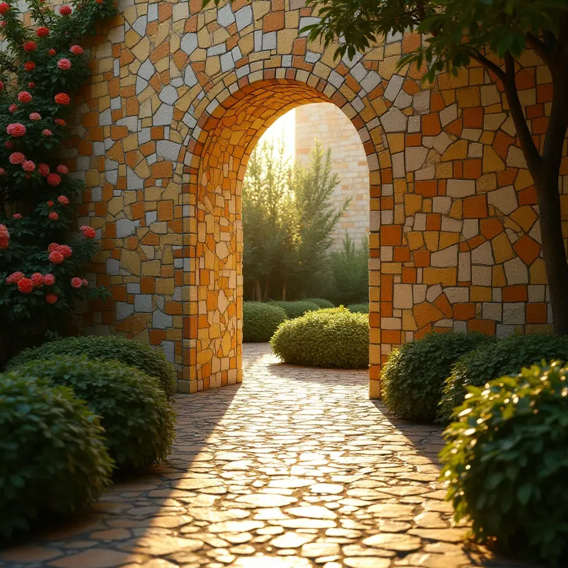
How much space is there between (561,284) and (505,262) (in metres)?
1.04

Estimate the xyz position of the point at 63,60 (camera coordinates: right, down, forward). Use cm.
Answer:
(-261, -265, 824)

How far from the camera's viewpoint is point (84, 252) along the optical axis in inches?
327

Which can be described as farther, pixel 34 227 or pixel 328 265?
pixel 328 265

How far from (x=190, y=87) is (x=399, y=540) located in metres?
6.02

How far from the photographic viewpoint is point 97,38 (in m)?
8.63

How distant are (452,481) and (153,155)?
5979 millimetres

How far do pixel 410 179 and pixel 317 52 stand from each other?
1698mm

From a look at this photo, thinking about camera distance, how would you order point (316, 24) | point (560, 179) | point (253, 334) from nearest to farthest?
point (316, 24) < point (560, 179) < point (253, 334)

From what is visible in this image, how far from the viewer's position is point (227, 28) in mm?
7736

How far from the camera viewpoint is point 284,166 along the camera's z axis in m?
18.4

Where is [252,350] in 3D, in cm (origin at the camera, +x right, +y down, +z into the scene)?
(-60, 127, 1332)

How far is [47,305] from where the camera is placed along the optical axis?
7.93 meters

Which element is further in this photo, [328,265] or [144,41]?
[328,265]

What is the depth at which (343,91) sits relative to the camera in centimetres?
717

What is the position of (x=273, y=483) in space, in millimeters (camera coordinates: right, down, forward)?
(-66, 1227, 4273)

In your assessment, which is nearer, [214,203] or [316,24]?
[316,24]

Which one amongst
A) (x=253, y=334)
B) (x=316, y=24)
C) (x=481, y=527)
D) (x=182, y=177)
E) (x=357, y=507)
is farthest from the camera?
(x=253, y=334)

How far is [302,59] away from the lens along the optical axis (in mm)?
7332

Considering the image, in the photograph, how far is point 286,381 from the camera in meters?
8.82

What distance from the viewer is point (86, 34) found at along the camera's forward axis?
8485mm

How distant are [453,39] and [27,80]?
6448 mm

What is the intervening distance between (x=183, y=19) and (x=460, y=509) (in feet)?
21.8
